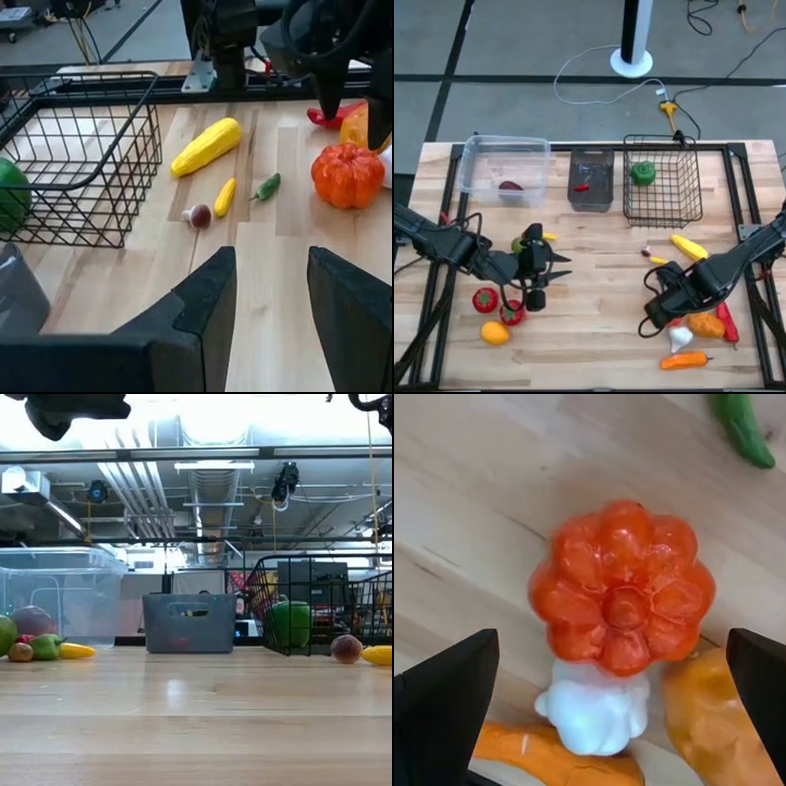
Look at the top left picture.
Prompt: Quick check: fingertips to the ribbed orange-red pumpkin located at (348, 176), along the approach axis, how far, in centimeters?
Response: Projected onto the approach axis, the distance from the fingertips to the ribbed orange-red pumpkin located at (348, 176) comes to 27.1 centimeters.

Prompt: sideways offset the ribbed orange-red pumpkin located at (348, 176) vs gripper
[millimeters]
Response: The lateral offset of the ribbed orange-red pumpkin located at (348, 176) from the gripper fingertips is 106 millimeters to the right.

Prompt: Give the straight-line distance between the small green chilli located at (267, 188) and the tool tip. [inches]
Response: The gap between the jaw tips and the small green chilli located at (267, 188) is about 12.9 inches.

